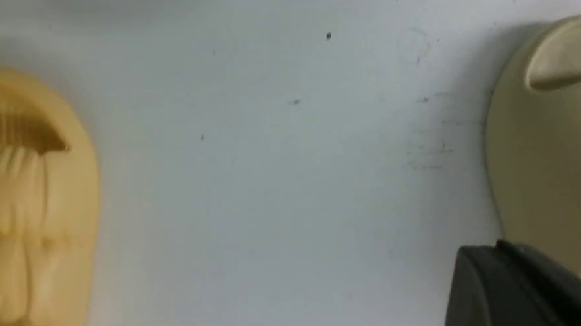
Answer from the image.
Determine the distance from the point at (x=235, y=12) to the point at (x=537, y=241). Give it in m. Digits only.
0.217

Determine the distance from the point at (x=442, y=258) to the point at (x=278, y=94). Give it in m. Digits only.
0.141

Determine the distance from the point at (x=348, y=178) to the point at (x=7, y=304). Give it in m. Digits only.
0.200

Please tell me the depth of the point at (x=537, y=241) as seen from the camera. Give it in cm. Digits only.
33.4

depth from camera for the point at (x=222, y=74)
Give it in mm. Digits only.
358

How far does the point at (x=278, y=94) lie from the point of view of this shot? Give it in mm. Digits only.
362

